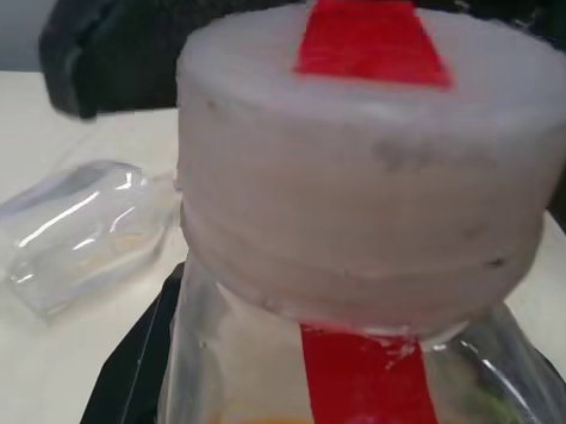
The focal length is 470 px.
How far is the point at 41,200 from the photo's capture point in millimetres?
283

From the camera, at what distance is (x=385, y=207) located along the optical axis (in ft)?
0.219

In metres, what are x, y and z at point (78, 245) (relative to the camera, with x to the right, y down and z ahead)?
(-0.128, 0.021, 0.291)

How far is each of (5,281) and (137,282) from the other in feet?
0.274

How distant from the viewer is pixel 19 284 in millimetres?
272

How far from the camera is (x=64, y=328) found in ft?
0.821

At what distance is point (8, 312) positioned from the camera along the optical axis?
0.260 meters

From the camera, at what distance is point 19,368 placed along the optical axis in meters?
0.229

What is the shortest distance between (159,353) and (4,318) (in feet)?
0.786

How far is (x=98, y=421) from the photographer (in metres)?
0.058

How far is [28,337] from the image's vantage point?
245mm

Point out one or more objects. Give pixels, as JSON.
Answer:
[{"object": "clear wine glass", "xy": [84, 232]}]

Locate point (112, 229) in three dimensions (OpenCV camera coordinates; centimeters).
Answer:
(-10.9, 1.1, 30.0)

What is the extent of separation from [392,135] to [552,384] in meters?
0.040
